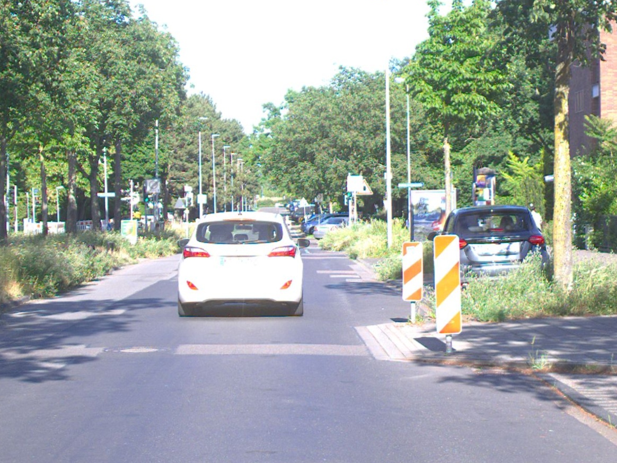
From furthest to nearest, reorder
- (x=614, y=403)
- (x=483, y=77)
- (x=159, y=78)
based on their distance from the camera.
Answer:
1. (x=159, y=78)
2. (x=483, y=77)
3. (x=614, y=403)

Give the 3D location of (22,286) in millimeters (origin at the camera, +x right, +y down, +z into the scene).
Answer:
(-5096, 970, 32314)

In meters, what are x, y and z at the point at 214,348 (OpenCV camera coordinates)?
(-1.01, 1.25, 19.55)

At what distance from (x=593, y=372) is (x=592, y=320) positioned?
226 inches

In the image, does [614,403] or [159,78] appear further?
[159,78]

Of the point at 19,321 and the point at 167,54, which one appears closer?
the point at 19,321

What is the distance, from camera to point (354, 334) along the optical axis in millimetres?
21651

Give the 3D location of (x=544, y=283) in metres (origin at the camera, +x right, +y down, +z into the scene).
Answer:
(3.35, 0.74, 25.80)

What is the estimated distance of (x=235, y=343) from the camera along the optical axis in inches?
792

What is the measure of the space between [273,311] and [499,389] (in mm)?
11327

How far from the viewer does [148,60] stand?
2546 inches

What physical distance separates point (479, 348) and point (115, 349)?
3.96m

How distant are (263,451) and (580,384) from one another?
17.0 ft

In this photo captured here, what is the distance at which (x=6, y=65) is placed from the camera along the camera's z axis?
39460mm

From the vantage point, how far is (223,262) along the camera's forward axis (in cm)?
2487

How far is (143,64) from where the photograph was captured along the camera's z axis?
64.4 m

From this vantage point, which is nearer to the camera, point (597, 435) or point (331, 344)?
point (597, 435)

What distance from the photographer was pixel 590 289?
79.2ft

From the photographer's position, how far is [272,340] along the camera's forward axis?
2037 cm

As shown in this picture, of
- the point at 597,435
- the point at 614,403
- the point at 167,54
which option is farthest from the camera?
the point at 167,54

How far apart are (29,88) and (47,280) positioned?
386 inches

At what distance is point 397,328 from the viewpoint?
23.0 meters

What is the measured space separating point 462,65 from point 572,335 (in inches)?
840
